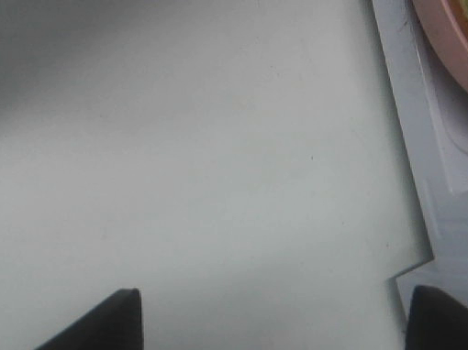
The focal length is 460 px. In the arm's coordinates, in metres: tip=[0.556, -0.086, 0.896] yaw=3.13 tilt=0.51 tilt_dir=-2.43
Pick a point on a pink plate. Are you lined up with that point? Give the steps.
Pink plate: pixel (446, 37)
Going straight down, the gripper lands at: (167, 248)
Offset right in the image: about 0.134 m
Offset up in the image: about 0.115 m
Image right, in the arm's axes = (cos(yaw), sin(yaw)) = (cos(3.13), sin(3.13)) = (-1.000, 0.012)
Image up, in the arm's axes = (-sin(yaw), cos(yaw)) = (-0.012, -1.000)
Move = offset right * image right + offset up * image up = 0.134 * (-1.000, 0.012) + 0.115 * (-0.012, -1.000) = (-0.135, -0.113) m
Target = tip + move = (0.556, -0.086) + (-0.135, -0.113) = (0.421, -0.199) m
Length of the move = sqrt((-0.135)^2 + (-0.113)^2) = 0.176 m
Lined up (within 0.02 m)? 0.176 >= 0.02, so no
